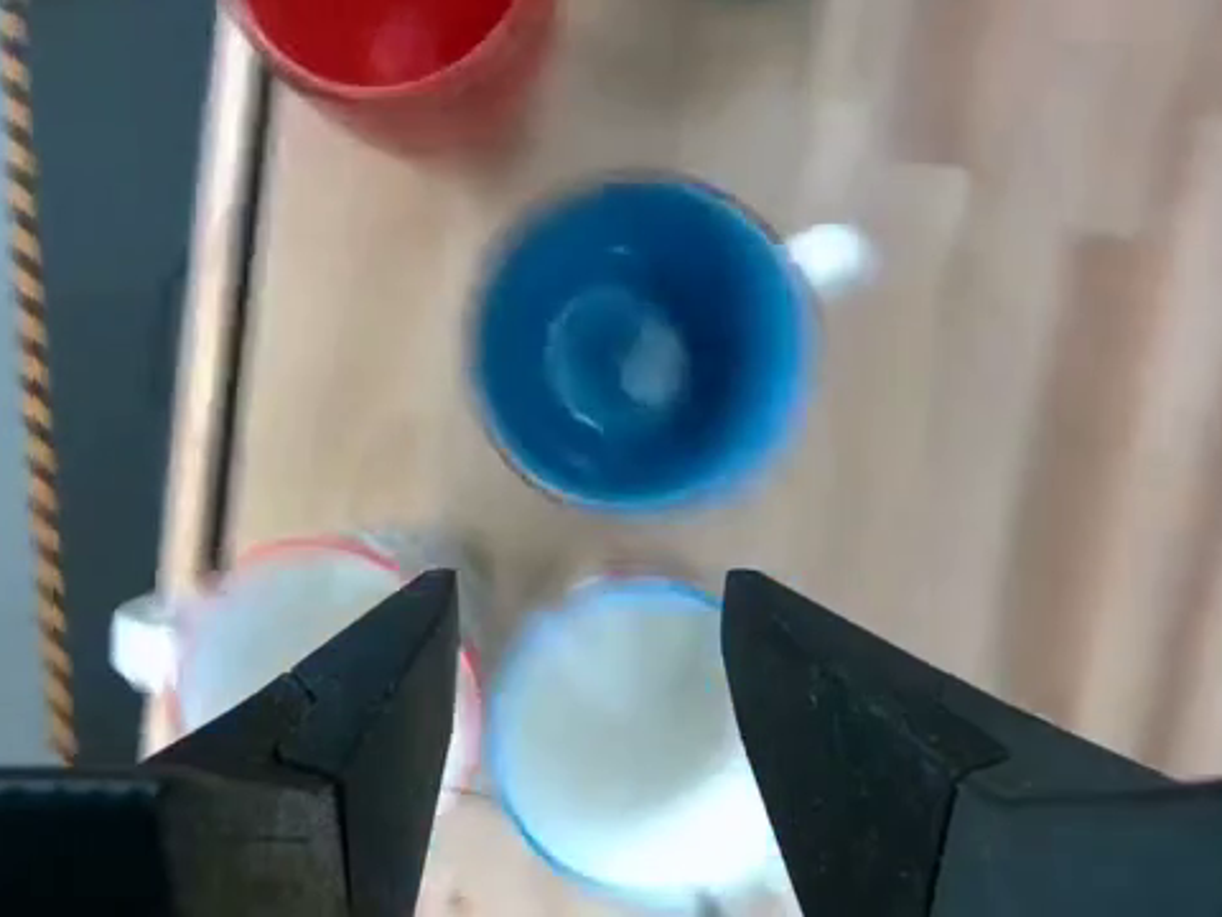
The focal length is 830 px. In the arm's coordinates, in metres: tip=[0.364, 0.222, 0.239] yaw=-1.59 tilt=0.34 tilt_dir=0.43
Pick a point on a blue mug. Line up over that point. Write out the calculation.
Blue mug: at (642, 322)
Going straight down, the gripper lands at: (629, 521)
Offset right in the image: about 0.002 m
Offset up in the image: about 0.063 m
Image right, in the arm's axes = (cos(yaw), sin(yaw)) = (cos(-1.59), sin(-1.59)) = (-0.019, -1.000)
Image up, in the arm's axes = (-sin(yaw), cos(yaw)) = (1.000, -0.019)
Move = offset right * image right + offset up * image up = 0.002 * (-0.019, -1.000) + 0.063 * (1.000, -0.019) = (0.063, -0.003) m
New position = tip + move = (0.364, 0.222) + (0.063, -0.003) = (0.427, 0.219) m
Length of the move = sqrt(0.063^2 + (-0.003)^2) = 0.063 m
Lined up to begin with (within 0.02 m)? 0.063 >= 0.02, so no
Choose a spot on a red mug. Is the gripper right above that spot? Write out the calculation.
Red mug: at (423, 49)
Going straight down, the gripper lands at: (629, 521)
Offset right in the image: about -0.079 m
Offset up in the image: about 0.165 m
Image right, in the arm's axes = (cos(yaw), sin(yaw)) = (cos(-1.59), sin(-1.59)) = (-0.019, -1.000)
Image up, in the arm's axes = (-sin(yaw), cos(yaw)) = (1.000, -0.019)
Move = offset right * image right + offset up * image up = -0.079 * (-0.019, -1.000) + 0.165 * (1.000, -0.019) = (0.167, 0.076) m
New position = tip + move = (0.364, 0.222) + (0.167, 0.076) = (0.531, 0.298) m
Length of the move = sqrt(0.167^2 + 0.076^2) = 0.183 m
Lined up (within 0.02 m)? 0.183 >= 0.02, so no
